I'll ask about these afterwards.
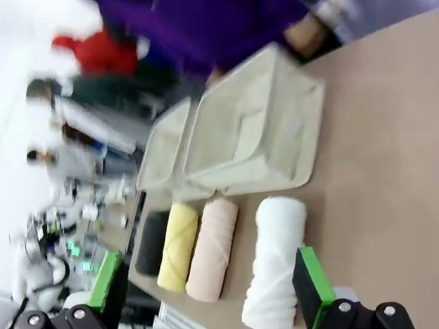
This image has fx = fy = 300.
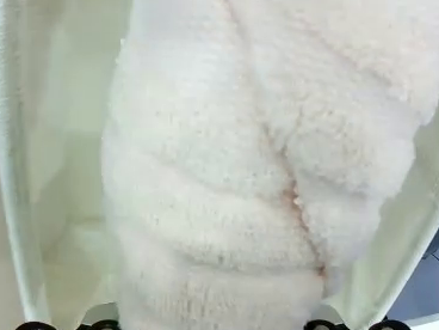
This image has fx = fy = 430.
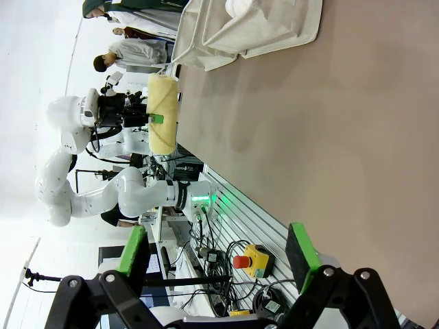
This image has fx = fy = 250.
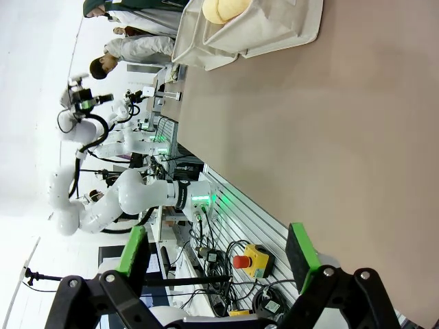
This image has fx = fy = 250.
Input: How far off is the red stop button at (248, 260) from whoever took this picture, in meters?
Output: 0.648 m
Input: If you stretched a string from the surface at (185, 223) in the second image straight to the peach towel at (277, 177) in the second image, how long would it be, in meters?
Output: 0.023 m
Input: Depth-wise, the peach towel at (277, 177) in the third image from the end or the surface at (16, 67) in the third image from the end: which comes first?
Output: the peach towel at (277, 177) in the third image from the end
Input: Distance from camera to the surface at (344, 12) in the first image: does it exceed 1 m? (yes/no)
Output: yes
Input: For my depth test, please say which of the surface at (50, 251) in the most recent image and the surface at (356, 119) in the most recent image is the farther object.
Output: the surface at (50, 251) in the most recent image
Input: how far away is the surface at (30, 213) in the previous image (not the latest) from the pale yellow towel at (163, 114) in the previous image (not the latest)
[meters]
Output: 5.469 m
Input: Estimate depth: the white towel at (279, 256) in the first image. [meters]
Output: 0.430 m
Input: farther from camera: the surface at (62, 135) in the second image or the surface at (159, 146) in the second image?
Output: the surface at (62, 135) in the second image
